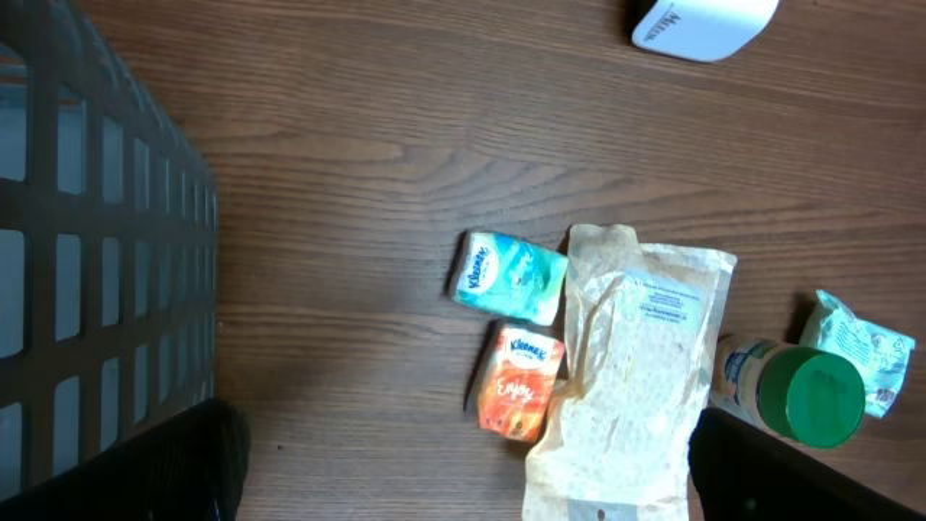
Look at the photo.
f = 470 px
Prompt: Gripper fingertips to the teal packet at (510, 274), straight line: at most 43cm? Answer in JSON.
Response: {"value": true}

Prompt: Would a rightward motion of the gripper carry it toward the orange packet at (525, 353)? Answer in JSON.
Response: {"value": true}

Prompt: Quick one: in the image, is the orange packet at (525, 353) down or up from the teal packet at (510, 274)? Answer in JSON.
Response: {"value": "down"}

